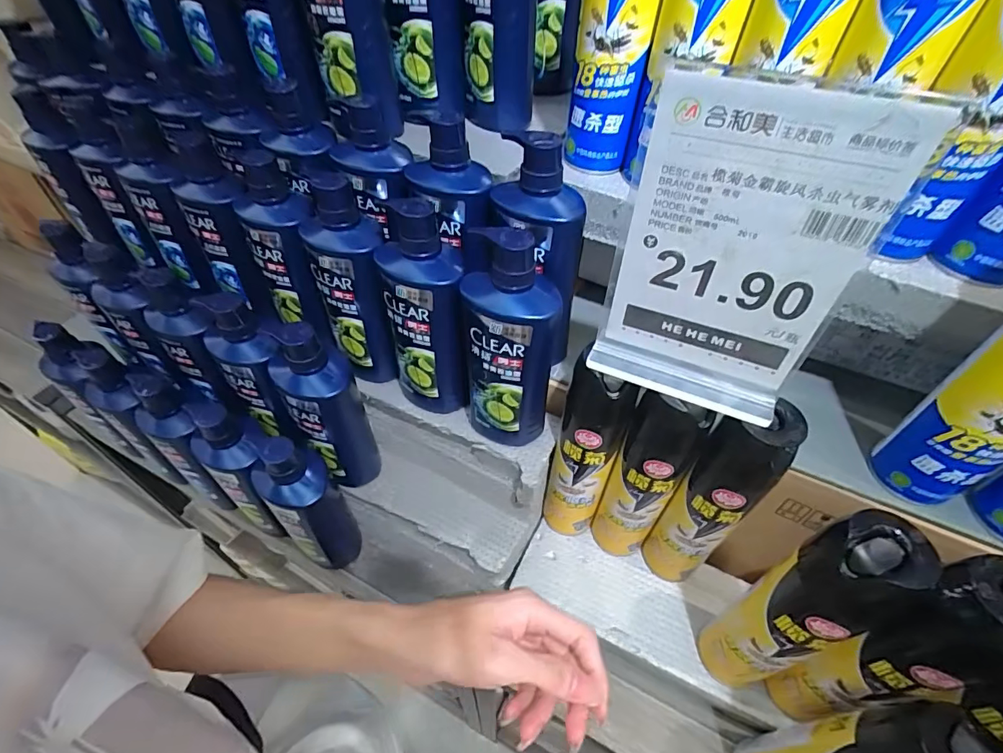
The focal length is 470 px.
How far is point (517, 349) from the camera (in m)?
0.408
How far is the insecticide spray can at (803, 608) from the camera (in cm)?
40.4
